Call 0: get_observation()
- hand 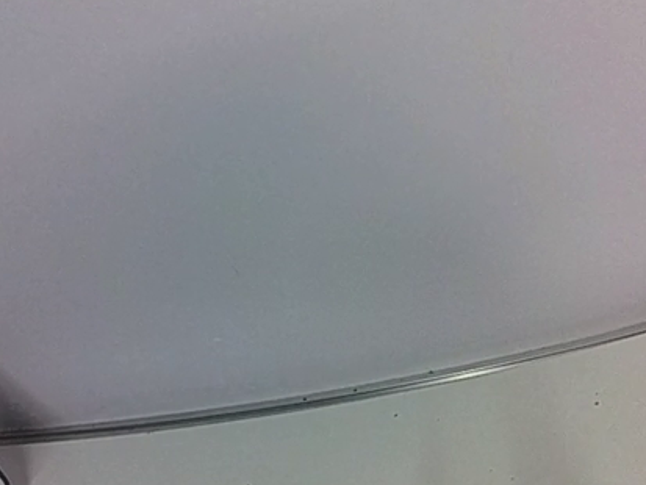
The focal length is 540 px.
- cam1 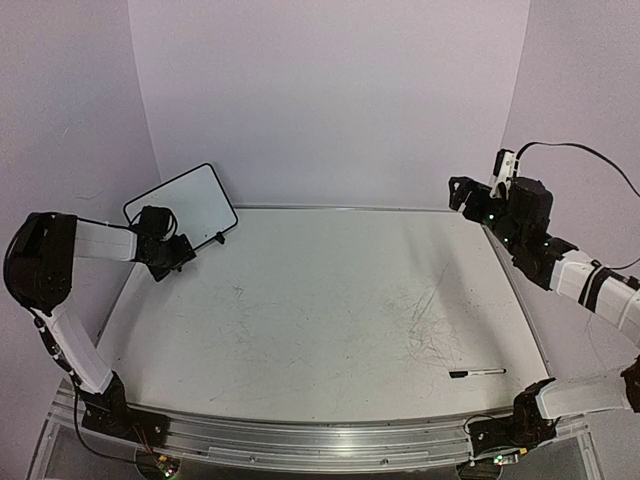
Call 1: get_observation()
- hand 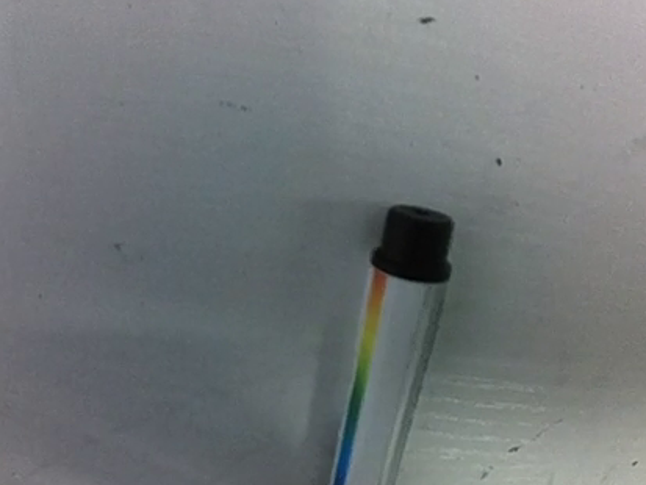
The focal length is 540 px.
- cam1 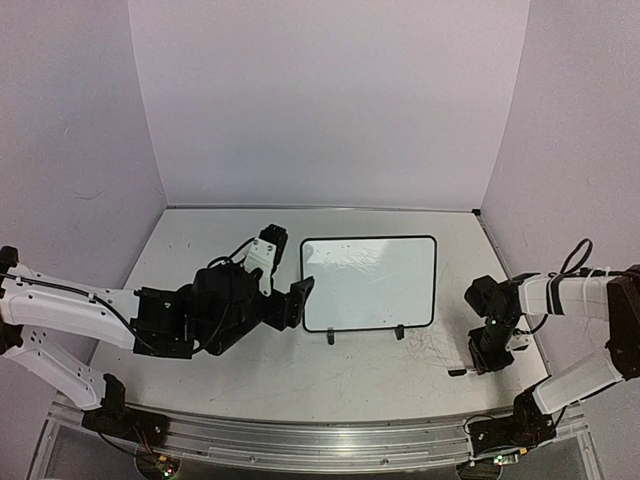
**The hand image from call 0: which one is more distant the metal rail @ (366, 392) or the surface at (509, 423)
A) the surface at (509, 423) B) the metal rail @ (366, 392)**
B)

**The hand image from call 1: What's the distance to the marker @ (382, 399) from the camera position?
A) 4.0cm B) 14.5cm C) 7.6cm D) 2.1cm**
C)

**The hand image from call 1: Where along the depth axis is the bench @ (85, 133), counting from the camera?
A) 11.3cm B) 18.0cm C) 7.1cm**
C)

